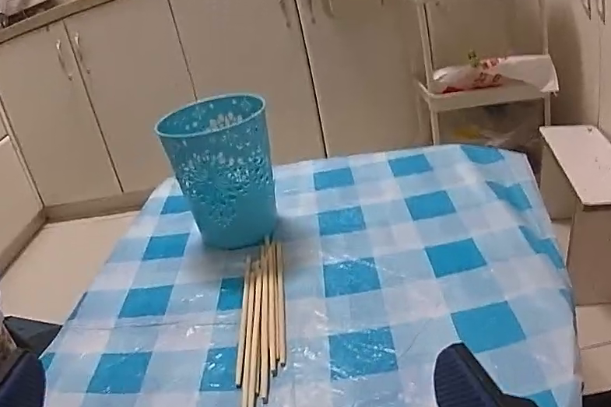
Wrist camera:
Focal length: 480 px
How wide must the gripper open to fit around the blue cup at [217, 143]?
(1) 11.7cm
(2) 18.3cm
1
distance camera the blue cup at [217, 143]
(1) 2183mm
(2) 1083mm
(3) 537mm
3
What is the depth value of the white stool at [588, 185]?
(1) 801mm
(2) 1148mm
1
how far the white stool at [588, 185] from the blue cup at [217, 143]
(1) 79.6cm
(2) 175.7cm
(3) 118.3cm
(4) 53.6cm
1
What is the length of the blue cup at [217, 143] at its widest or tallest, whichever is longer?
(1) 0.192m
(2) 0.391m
1
